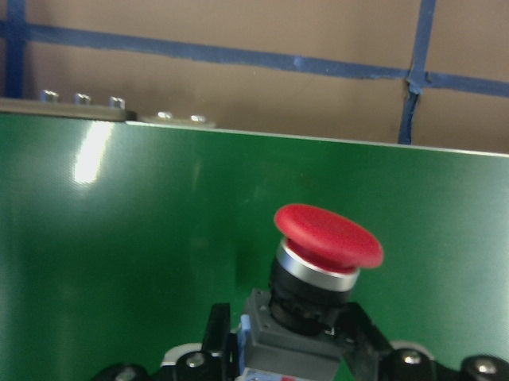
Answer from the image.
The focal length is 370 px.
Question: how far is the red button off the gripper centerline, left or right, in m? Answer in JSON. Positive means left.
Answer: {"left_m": -0.015}

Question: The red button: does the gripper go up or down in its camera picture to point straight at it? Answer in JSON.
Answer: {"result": "up"}

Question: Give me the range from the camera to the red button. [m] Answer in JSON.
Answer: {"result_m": 0.139}

